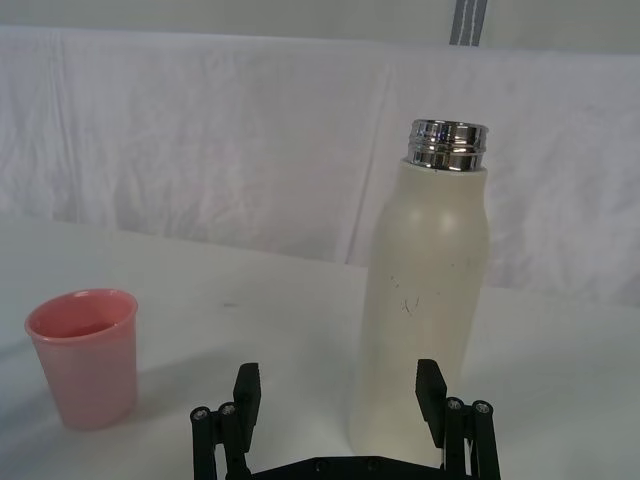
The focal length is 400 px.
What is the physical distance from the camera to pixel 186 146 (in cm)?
64.4

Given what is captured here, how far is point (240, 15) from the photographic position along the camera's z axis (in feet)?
2.462

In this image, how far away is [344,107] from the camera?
568 millimetres

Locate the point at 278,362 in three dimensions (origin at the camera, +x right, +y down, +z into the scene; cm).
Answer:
(-4.5, 11.0, 37.2)

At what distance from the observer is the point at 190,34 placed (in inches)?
23.06

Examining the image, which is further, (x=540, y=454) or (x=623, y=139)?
(x=623, y=139)

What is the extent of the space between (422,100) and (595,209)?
0.925 feet

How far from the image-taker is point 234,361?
1.205 feet

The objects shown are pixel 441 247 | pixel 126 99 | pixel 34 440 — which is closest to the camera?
pixel 441 247

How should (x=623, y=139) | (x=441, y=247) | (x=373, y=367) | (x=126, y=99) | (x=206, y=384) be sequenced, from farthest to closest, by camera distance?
(x=126, y=99)
(x=623, y=139)
(x=206, y=384)
(x=373, y=367)
(x=441, y=247)

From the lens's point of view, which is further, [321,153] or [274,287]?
[321,153]

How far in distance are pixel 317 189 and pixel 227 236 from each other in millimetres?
187

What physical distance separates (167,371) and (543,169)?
524 millimetres

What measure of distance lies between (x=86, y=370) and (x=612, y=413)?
41.9 centimetres

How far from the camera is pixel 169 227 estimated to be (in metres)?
0.706

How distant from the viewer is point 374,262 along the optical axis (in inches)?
8.87

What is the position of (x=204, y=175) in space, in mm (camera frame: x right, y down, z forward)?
(-202, -118, 656)

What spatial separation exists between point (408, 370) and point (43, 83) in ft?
2.500

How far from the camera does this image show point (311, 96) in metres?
0.573

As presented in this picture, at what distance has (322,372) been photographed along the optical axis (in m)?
0.364

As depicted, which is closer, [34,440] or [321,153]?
[34,440]

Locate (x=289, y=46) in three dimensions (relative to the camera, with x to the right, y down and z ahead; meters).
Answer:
(-0.052, -0.284, 0.556)

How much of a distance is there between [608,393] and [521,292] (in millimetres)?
189
